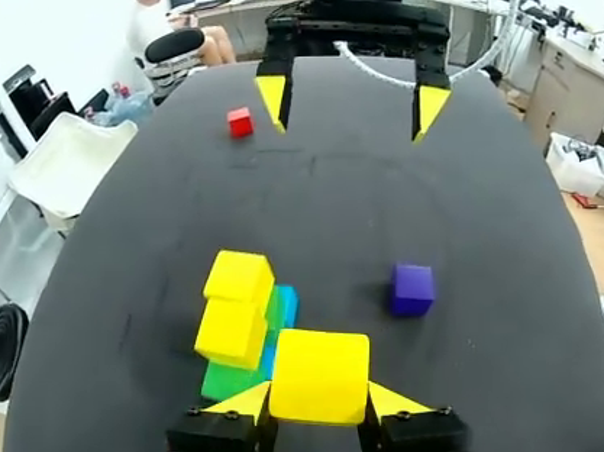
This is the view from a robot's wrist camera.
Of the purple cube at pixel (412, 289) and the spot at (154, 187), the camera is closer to the purple cube at pixel (412, 289).
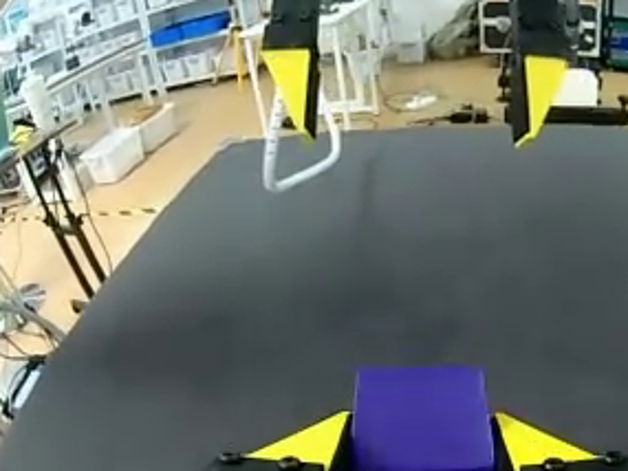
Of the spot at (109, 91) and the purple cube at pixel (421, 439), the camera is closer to the purple cube at pixel (421, 439).
